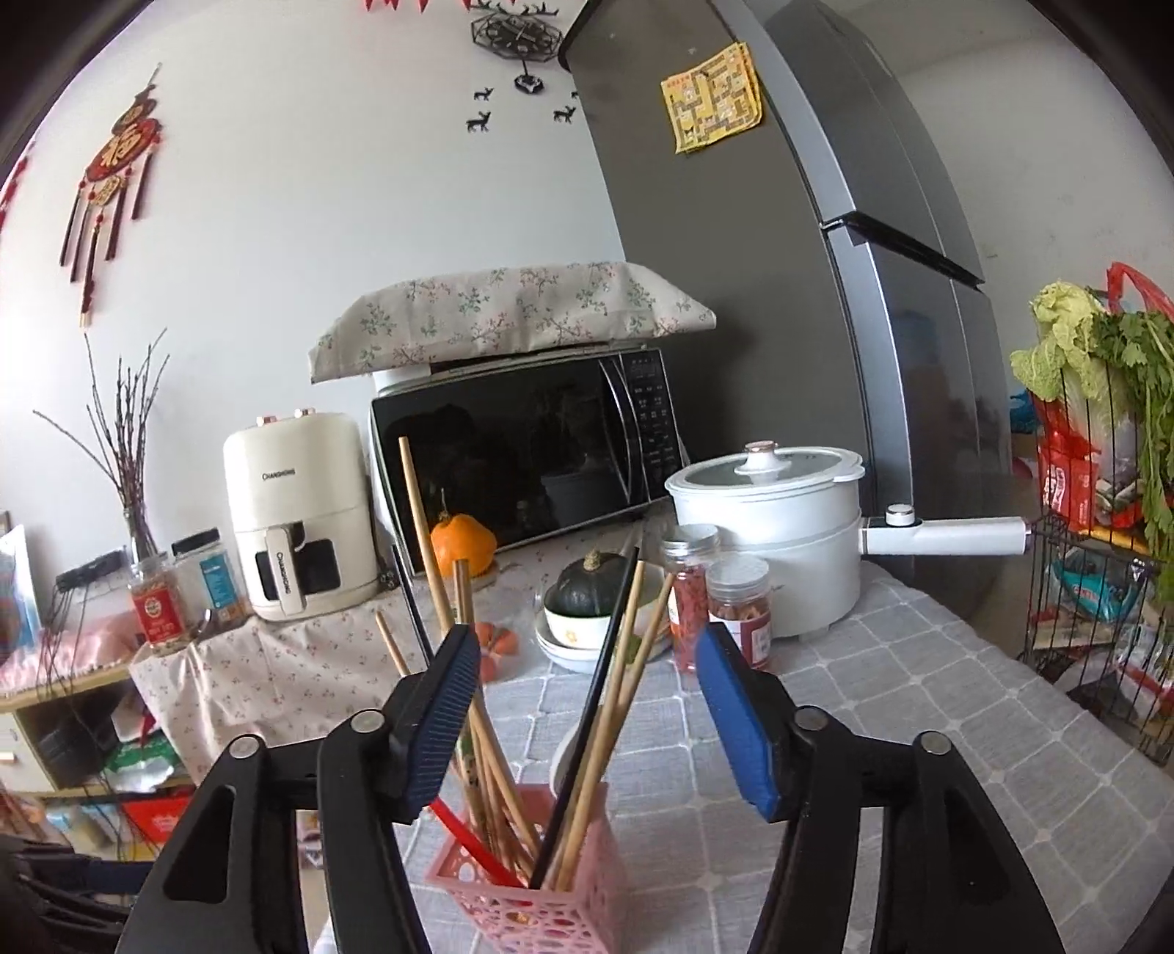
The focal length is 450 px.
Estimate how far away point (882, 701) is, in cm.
30.3
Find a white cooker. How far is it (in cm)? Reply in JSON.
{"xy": [780, 505], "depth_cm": 39.4}
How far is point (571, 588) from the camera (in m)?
0.487
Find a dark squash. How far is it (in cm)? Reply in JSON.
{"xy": [588, 588], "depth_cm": 47.7}
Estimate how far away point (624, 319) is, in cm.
61.3
